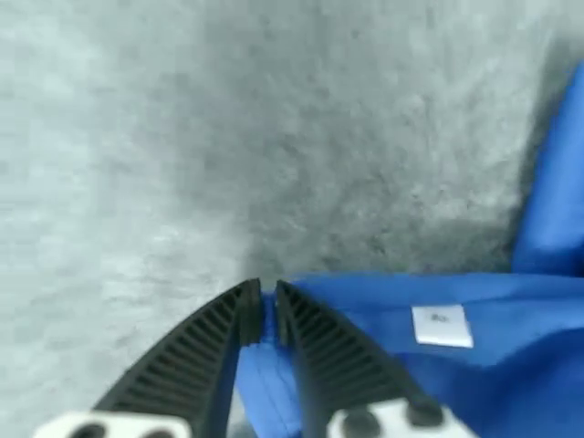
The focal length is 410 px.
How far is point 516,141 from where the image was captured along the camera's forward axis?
135 millimetres

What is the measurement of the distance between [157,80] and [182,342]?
0.292 ft

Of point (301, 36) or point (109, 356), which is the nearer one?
point (301, 36)

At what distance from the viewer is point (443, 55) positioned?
0.130 m

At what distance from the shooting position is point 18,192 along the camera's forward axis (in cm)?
15.5

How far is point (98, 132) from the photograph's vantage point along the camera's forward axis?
14.7 centimetres

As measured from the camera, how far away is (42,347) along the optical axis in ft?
0.555

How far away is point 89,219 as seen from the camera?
0.508 feet

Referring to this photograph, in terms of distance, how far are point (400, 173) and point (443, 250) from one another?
3.1 centimetres

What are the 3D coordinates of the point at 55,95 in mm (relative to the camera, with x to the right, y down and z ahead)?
(-82, -44, 145)

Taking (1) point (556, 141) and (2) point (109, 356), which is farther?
(2) point (109, 356)

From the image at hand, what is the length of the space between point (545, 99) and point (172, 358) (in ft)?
0.437

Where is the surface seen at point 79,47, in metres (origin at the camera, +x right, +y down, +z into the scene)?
(-0.071, -0.058, 0.140)

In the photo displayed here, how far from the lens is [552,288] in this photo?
12.2 centimetres

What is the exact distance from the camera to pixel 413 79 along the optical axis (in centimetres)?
13.3

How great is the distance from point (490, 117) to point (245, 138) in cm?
8.1
